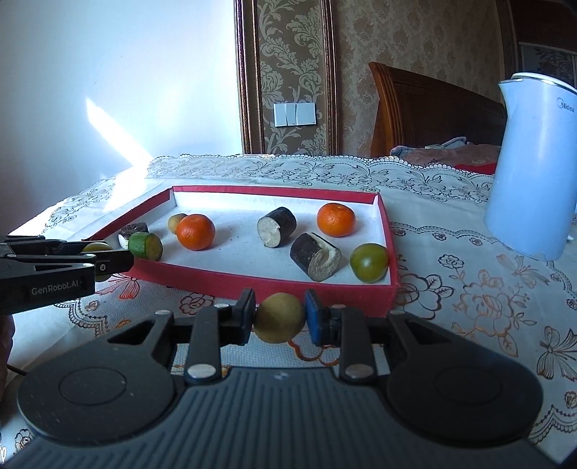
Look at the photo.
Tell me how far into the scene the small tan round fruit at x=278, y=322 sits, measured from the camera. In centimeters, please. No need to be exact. 12 cm
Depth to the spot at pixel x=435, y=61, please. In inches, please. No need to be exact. 47 in
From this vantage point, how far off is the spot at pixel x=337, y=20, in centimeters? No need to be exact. 91 cm
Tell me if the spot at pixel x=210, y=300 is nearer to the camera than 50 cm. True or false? True
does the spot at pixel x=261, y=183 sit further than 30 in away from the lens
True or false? False
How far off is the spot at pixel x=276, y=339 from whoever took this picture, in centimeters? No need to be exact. 12 cm
